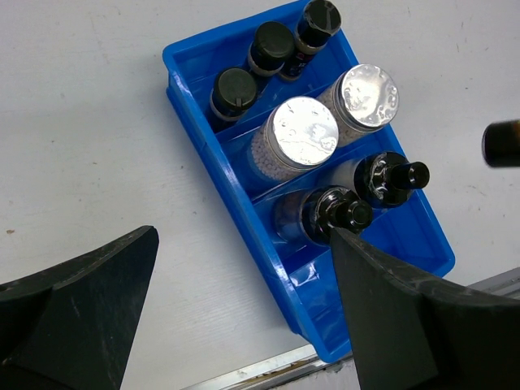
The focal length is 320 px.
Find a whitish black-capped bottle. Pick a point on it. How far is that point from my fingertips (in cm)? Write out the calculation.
Where the fingertips would meet: at (242, 234), depth ≈ 14.9 cm
Whitish black-capped bottle: at (305, 214), depth ≈ 30.0 cm
Ahead = object depth - fingertip depth = 30.0 - 14.9 = 15.1 cm
Right of the fingertips ≈ 5.4 cm
Down from the fingertips ≈ -0.1 cm
Straight-line distance = √(ahead² + right² + down²) = √(15.1² + 5.4² + (-0.1)²) = 16.0 cm
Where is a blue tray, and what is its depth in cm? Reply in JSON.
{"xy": [414, 227], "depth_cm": 38.5}
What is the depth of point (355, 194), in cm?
29.6
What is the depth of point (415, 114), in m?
0.48
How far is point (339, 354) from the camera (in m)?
0.32
